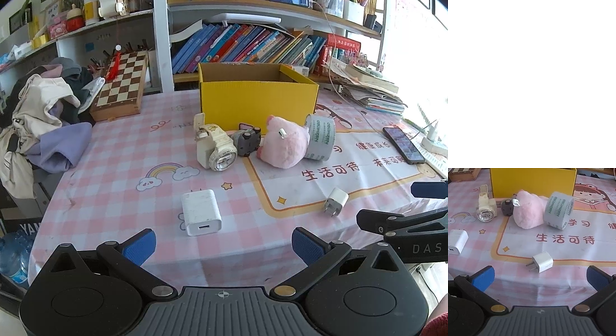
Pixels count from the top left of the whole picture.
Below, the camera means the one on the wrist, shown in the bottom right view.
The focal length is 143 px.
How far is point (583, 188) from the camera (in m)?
0.54
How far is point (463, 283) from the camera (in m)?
0.07
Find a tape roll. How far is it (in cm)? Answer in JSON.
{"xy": [558, 213], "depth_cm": 28.9}
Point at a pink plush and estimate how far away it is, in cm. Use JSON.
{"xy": [528, 213], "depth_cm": 28.9}
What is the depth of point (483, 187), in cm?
35.4
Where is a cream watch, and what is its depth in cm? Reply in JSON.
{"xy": [486, 210], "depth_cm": 31.1}
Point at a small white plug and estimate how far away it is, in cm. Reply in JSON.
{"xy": [542, 264], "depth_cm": 23.7}
